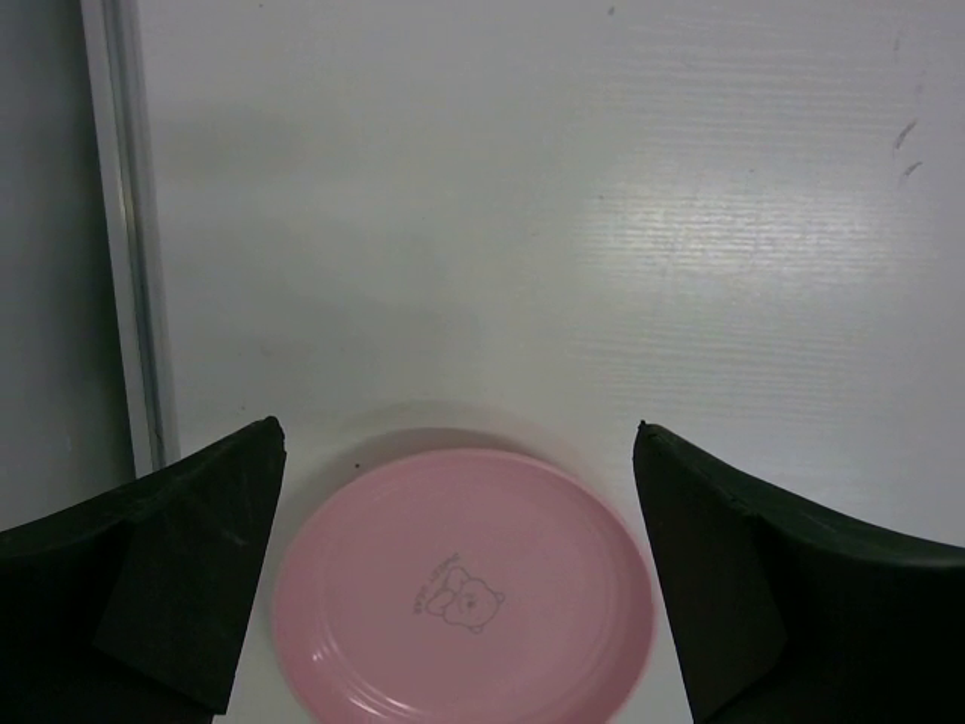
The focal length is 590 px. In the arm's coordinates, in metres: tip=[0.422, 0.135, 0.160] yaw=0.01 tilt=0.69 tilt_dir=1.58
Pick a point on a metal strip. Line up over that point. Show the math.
Metal strip: pixel (128, 225)
Spot straight below the gripper: (473, 348)
Error right in the image ≈ -0.165 m
Error up in the image ≈ 0.061 m
Image right, in the arm's axes = (cos(yaw), sin(yaw)) = (cos(0.01), sin(0.01)) = (1.000, 0.010)
Image up, in the arm's axes = (-sin(yaw), cos(yaw)) = (-0.010, 1.000)
Move = error right × image right + error up × image up = -0.165 × (1.000, 0.010) + 0.061 × (-0.010, 1.000) = (-0.166, 0.059) m
Goal = tip + move = (0.422, 0.135) + (-0.166, 0.059) = (0.256, 0.194) m
Distance to move = √((-0.166)² + 0.059²) = 0.176 m
Lined up before the move (within 0.02 m)? 0.176 ≥ 0.02, so no
